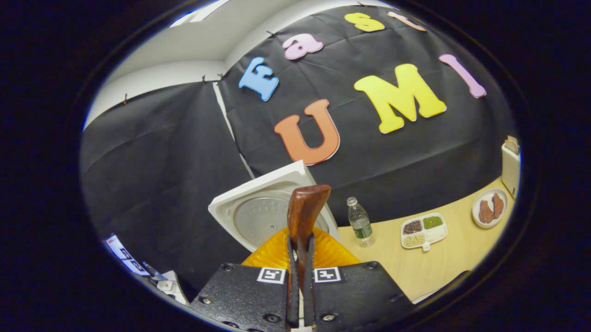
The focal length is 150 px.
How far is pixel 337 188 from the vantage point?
25.05 inches

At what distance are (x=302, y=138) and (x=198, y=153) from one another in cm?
63.0

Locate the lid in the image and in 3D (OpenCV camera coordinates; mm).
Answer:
[258,214], at (-67, 91, 242)

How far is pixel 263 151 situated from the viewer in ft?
2.610

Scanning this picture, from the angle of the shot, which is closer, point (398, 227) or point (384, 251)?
point (384, 251)

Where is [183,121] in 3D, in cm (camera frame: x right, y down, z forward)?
(-75.4, -35.6, 71.6)

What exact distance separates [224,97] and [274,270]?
3.640 feet

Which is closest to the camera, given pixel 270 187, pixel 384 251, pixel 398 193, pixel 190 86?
pixel 270 187

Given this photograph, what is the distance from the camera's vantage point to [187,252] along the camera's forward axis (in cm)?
50.9

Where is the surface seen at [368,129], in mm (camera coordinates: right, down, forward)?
(299, -186, 546)

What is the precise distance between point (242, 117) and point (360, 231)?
912mm

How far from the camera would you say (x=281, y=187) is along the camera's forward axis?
0.708 ft

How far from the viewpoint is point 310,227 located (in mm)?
103

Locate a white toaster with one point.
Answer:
(510,163)

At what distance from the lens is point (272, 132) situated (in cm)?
75.5

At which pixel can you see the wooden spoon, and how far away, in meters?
(304, 211), 0.095 meters

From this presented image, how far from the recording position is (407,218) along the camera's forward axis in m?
0.444

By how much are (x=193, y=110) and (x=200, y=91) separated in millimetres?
196

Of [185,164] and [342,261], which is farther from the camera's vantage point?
[185,164]

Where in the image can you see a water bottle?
[359, 224]

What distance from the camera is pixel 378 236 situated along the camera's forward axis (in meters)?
0.452
